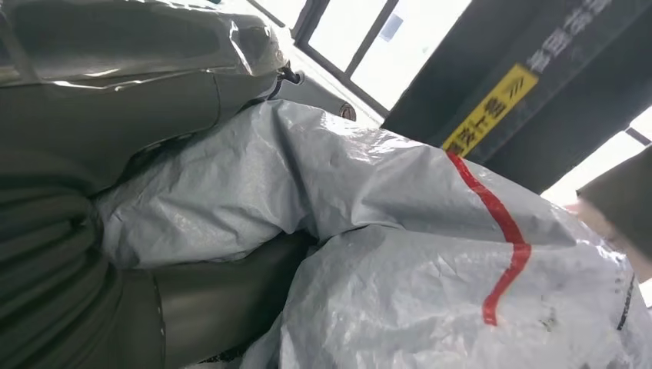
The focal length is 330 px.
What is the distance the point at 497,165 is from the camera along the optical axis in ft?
0.84

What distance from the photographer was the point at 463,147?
0.26 meters
